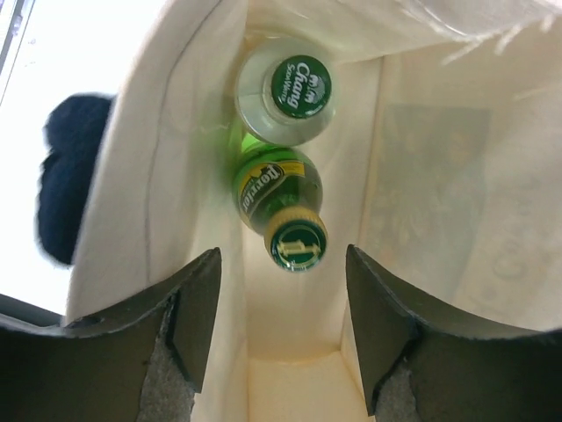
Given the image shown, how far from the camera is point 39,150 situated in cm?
30.2

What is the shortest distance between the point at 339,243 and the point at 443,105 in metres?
0.174

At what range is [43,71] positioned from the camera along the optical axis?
28.6 centimetres

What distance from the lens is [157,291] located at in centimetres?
9.4

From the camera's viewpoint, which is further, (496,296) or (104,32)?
(104,32)

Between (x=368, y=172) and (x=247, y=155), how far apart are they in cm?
14.3

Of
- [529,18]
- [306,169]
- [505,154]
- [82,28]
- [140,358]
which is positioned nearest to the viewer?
[140,358]

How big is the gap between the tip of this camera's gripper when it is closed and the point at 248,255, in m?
0.197

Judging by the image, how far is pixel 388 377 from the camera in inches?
3.37

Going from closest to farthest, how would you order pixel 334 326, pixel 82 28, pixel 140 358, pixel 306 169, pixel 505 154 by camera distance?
pixel 140 358
pixel 505 154
pixel 306 169
pixel 82 28
pixel 334 326

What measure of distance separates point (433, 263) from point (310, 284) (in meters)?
0.157

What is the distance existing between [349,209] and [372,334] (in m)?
0.251

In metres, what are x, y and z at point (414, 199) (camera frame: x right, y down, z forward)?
(0.097, -0.010, 0.259)

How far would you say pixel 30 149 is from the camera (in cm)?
30.1

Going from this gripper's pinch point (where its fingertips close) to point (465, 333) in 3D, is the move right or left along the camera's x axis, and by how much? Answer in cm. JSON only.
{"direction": "right", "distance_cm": 3.3}

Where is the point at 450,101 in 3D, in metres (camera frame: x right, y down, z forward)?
(0.101, -0.068, 0.210)

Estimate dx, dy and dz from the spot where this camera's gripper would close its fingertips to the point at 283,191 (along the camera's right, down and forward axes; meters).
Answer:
(0.000, -0.031, 0.049)

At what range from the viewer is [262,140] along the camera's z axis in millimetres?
209

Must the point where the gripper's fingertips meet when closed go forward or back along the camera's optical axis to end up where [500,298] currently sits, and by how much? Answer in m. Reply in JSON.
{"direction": "forward", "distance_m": 0.019}

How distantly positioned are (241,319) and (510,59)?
0.298 metres

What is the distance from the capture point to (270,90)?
0.504 ft

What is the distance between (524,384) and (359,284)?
0.250ft

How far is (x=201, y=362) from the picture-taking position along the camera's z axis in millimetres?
112

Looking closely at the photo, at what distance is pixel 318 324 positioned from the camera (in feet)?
1.226

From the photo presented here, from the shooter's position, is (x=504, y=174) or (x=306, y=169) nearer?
(x=504, y=174)

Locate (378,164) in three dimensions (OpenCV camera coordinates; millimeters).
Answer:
(85, -44, 318)

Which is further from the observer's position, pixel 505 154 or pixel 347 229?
pixel 347 229
